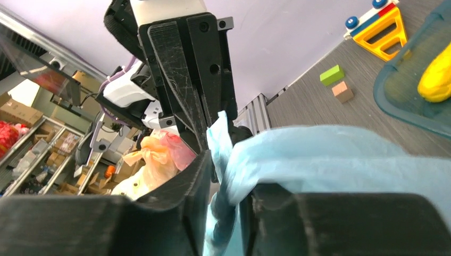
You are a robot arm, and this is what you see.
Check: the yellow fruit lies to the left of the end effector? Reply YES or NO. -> NO
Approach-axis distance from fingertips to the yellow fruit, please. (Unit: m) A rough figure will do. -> Roughly 0.18 m
